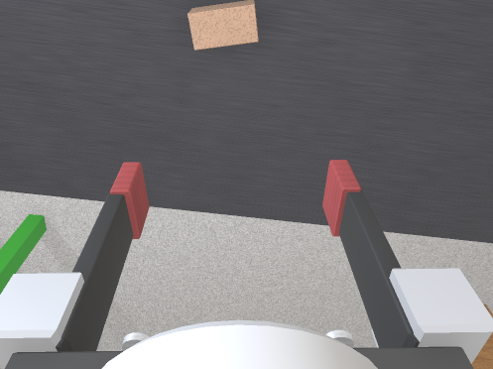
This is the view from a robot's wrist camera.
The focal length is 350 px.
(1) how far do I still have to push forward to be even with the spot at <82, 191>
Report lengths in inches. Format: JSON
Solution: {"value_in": 11.1}
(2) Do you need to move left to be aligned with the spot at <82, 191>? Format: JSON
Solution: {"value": true}
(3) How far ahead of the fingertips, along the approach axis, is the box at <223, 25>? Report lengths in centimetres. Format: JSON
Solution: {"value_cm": 24.8}
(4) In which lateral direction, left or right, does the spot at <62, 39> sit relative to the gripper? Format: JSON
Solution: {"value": "left"}
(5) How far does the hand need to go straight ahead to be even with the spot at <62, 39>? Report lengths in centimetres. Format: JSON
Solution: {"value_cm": 29.2}
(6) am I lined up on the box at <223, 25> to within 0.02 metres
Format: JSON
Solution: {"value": true}
